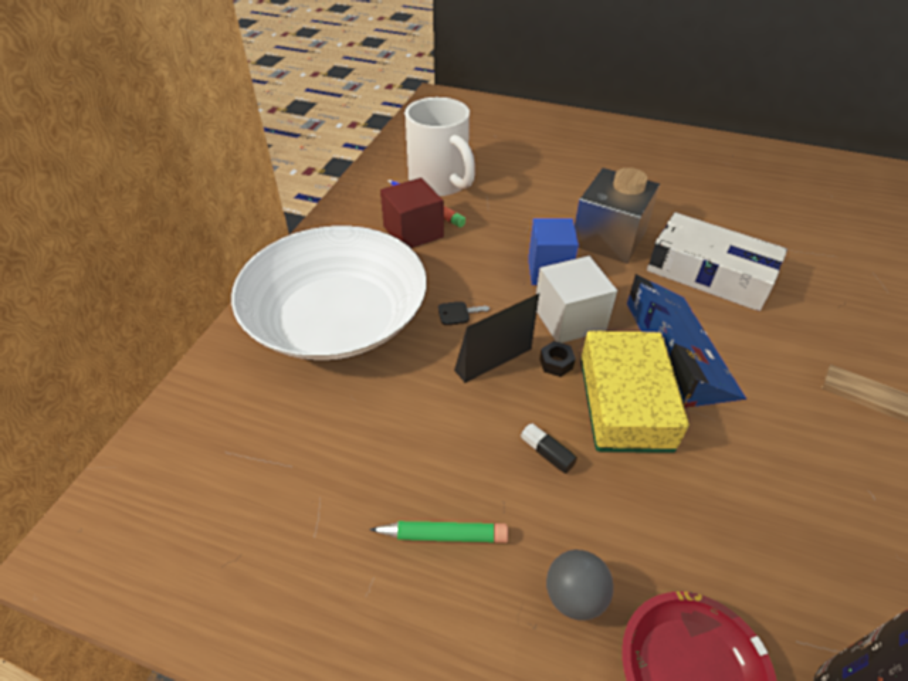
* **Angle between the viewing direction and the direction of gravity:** 43 degrees
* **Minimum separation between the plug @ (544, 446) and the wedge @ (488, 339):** 67 mm
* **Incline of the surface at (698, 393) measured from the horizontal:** 90 degrees
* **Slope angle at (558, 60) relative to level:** 90 degrees
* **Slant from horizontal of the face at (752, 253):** 0 degrees
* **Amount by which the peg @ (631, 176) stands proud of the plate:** 11 mm
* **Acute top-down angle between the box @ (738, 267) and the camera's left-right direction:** 32 degrees
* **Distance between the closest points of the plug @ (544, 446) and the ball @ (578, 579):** 66 mm
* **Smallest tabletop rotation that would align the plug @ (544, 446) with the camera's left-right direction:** 46 degrees
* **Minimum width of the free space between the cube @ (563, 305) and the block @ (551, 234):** 15 mm
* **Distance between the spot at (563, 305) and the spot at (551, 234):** 87 mm
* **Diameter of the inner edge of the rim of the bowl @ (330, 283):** 160 mm
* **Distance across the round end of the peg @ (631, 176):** 30 mm
